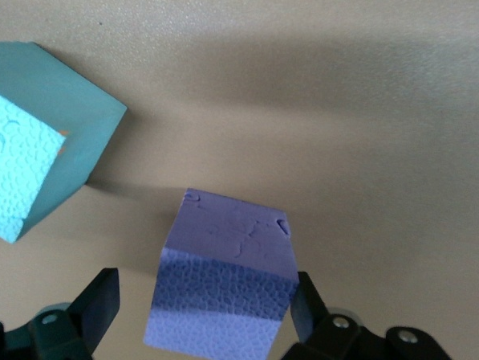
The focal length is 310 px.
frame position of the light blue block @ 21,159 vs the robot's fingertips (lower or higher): Higher.
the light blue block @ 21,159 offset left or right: Left 66 mm.
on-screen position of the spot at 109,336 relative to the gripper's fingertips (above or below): Below.
